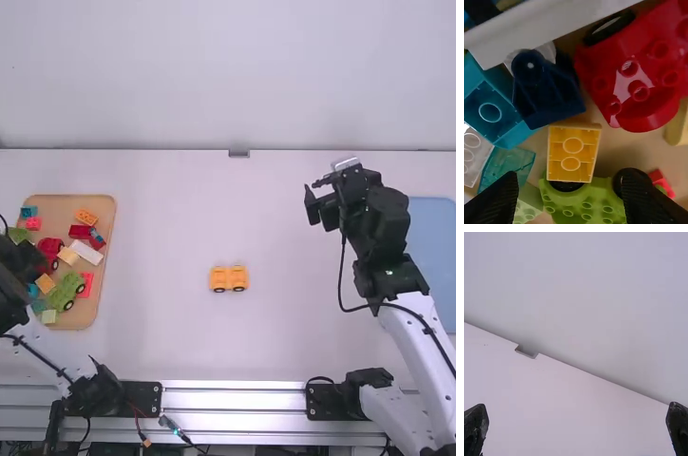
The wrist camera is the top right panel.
**Question:** By how much should the gripper move forward to bring its tips level with the orange-yellow block located at (572, 153)? Round it.
**Answer:** 3 cm

**Question:** By how much should the gripper move forward to bring its tips level with the teal block located at (487, 109)?
A) 5 cm
B) 2 cm
C) 22 cm
D) 10 cm
**Answer:** B) 2 cm

**Question:** How far do the fingertips need to slide left or right to match up with the teal block located at (487, 109)?
A) right by 5 cm
B) left by 5 cm
**Answer:** B) left by 5 cm

**Question:** Looking at the wrist camera feed, what's the up/down separation between the teal block located at (487, 109) and the gripper's pointing line?
A) down by 3 cm
B) up by 3 cm
**Answer:** B) up by 3 cm

